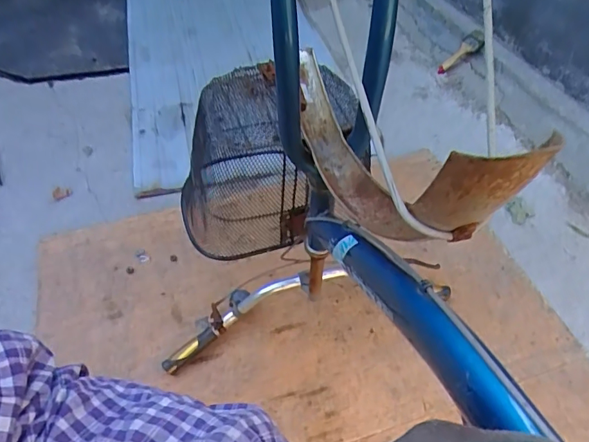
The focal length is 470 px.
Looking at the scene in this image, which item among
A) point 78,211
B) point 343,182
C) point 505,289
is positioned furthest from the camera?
point 78,211

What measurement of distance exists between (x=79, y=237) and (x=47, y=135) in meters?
0.451

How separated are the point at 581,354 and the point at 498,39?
108.1cm

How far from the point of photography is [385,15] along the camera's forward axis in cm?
45.3

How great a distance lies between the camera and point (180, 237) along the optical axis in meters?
1.034

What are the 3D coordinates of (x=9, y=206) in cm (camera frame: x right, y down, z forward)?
(-68.4, -3.6, 115.1)

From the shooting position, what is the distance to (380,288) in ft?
1.473

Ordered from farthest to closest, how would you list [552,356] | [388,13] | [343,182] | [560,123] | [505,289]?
[560,123] > [505,289] > [552,356] > [343,182] > [388,13]

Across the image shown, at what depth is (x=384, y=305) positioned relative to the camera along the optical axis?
1.437ft

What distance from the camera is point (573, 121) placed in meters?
1.297

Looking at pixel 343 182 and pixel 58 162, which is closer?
pixel 343 182

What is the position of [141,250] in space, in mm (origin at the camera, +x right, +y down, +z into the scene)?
(-326, 63, 1019)

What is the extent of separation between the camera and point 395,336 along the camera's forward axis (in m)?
0.904

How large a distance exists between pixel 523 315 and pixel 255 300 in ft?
1.756

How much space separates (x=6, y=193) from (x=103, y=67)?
1.650ft

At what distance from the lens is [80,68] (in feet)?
4.720

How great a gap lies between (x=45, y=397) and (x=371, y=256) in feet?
0.986

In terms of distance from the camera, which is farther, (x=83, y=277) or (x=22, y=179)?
(x=22, y=179)

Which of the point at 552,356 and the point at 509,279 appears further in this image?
the point at 509,279

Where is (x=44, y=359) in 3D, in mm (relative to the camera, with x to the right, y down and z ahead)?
(-157, 87, 302)

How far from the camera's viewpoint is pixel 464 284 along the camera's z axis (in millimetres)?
1019

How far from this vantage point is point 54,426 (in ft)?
0.873

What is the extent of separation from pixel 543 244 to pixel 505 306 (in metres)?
0.219
